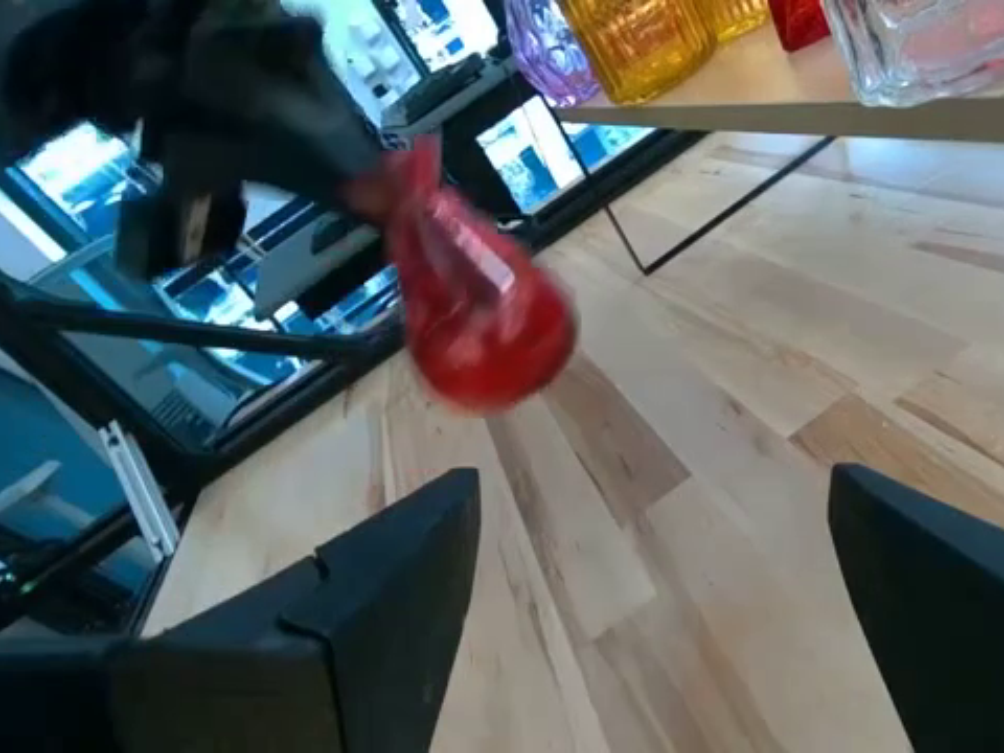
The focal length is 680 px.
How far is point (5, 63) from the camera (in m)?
0.197
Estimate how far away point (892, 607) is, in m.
0.088
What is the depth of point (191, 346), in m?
0.674
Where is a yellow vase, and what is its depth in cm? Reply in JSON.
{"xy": [649, 40], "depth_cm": 31.2}
